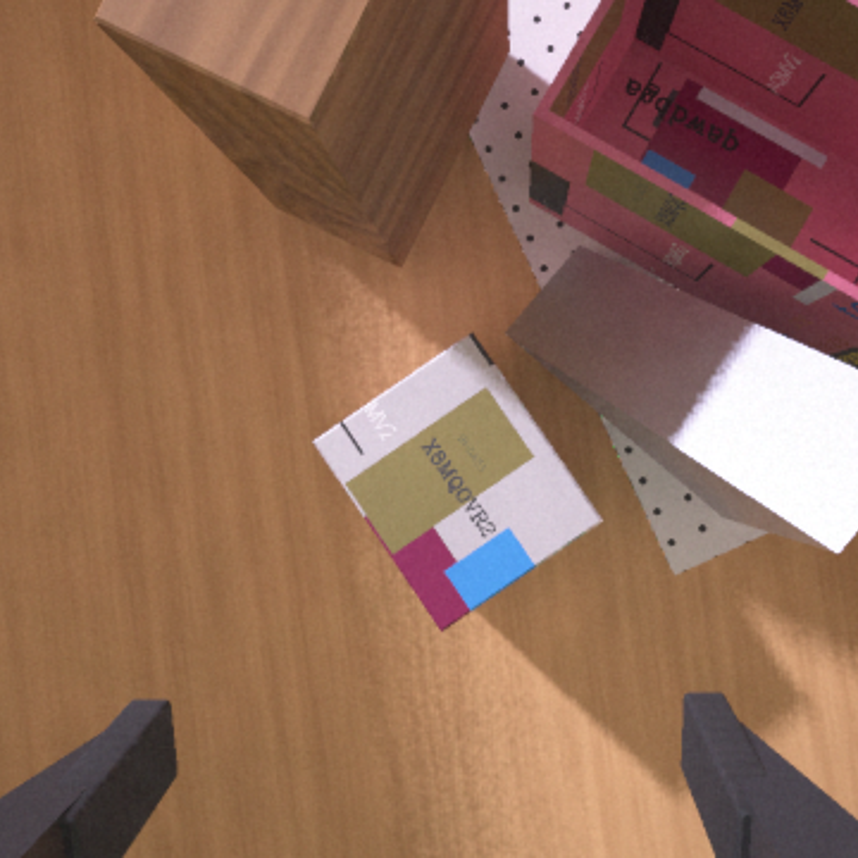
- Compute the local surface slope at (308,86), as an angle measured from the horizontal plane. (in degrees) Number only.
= 1
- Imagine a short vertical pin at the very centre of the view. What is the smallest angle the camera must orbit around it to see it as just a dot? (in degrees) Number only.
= 7
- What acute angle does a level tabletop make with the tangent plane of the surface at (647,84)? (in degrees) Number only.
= 0
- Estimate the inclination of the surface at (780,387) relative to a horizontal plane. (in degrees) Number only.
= 43
